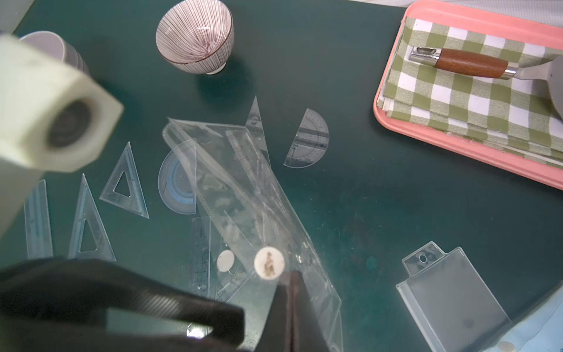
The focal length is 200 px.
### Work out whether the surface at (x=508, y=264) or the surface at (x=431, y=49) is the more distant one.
surface at (x=431, y=49)

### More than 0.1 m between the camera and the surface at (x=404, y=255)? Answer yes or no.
yes

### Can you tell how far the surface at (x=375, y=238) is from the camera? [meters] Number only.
0.246

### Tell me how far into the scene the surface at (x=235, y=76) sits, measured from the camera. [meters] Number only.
0.328

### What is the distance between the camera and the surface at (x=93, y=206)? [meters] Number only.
0.288

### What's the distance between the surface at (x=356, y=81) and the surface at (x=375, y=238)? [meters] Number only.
0.216

